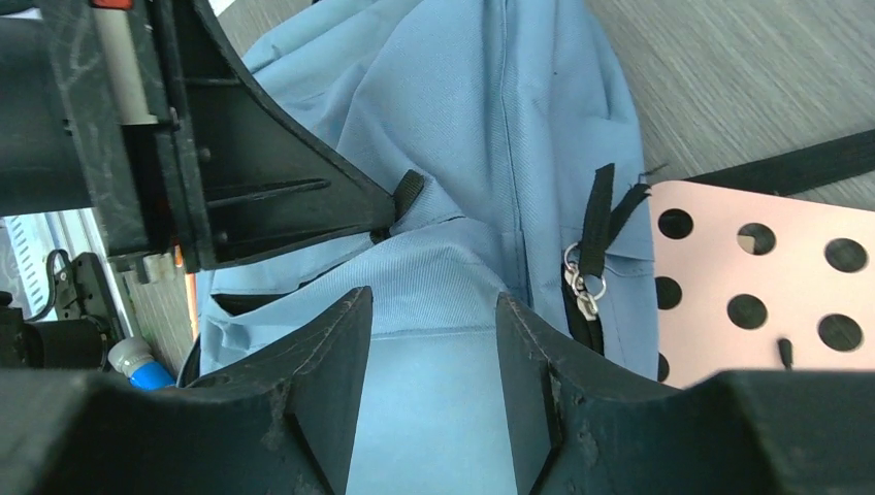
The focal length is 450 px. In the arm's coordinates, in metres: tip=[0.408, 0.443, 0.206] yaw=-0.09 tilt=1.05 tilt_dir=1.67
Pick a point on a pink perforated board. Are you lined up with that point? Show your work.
Pink perforated board: at (806, 289)
Going straight down, the gripper lands at: (466, 302)
Gap right in the picture ≈ 0.164 m
Gap up in the picture ≈ 0.010 m
Picture right, in the arm's axes = (cos(yaw), sin(yaw)) = (cos(-0.09), sin(-0.09)) = (0.996, -0.090)
Picture up, in the arm's axes = (-sin(yaw), cos(yaw)) = (0.090, 0.996)
Move = gap right × picture right + gap up × picture up = 0.164 × (0.996, -0.090) + 0.010 × (0.090, 0.996) = (0.164, -0.005) m
Goal = tip + move = (0.408, 0.443) + (0.164, -0.005) = (0.572, 0.438) m
Length of the move = √(0.164² + (-0.005)²) = 0.164 m
Lined up (within 0.02 m)? 0.164 ≥ 0.02, so no
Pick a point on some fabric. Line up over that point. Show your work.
Fabric: at (463, 90)
Going straight down, the gripper lands at: (466, 302)
Gap right in the picture ≈ -0.004 m
Gap up in the picture ≈ 0.104 m
Picture right, in the arm's axes = (cos(yaw), sin(yaw)) = (cos(-0.09), sin(-0.09)) = (0.996, -0.090)
Picture up, in the arm's axes = (-sin(yaw), cos(yaw)) = (0.090, 0.996)
Move = gap right × picture right + gap up × picture up = -0.004 × (0.996, -0.090) + 0.104 × (0.090, 0.996) = (0.005, 0.104) m
Goal = tip + move = (0.408, 0.443) + (0.005, 0.104) = (0.413, 0.547) m
Length of the move = √(0.005² + 0.104²) = 0.104 m
Lined up to begin with (within 0.02 m)? 0.104 ≥ 0.02, so no
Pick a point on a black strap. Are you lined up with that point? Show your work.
Black strap: at (837, 160)
Going straight down, the gripper lands at: (466, 302)
Gap right in the picture ≈ 0.195 m
Gap up in the picture ≈ 0.087 m
Picture right, in the arm's axes = (cos(yaw), sin(yaw)) = (cos(-0.09), sin(-0.09)) = (0.996, -0.090)
Picture up, in the arm's axes = (-sin(yaw), cos(yaw)) = (0.090, 0.996)
Move = gap right × picture right + gap up × picture up = 0.195 × (0.996, -0.090) + 0.087 × (0.090, 0.996) = (0.202, 0.069) m
Goal = tip + move = (0.408, 0.443) + (0.202, 0.069) = (0.610, 0.512) m
Length of the move = √(0.202² + 0.069²) = 0.213 m
Lined up (within 0.02 m)? 0.213 ≥ 0.02, so no
